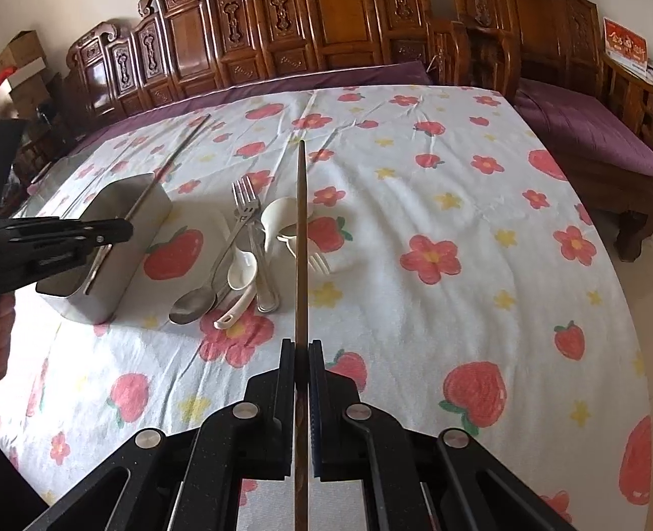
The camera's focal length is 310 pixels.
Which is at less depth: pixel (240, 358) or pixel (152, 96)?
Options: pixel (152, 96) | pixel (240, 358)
pixel (240, 358)

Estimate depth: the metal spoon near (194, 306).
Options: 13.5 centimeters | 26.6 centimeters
26.6 centimeters

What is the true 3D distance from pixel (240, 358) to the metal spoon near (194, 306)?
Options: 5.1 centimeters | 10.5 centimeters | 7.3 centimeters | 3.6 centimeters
7.3 centimeters

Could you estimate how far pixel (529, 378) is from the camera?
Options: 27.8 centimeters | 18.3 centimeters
18.3 centimeters

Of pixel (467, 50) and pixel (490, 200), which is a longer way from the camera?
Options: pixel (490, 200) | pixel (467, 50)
pixel (467, 50)

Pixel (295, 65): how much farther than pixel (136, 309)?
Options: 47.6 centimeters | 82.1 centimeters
82.1 centimeters

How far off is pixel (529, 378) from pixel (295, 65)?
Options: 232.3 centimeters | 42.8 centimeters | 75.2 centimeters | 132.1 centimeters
132.1 centimeters

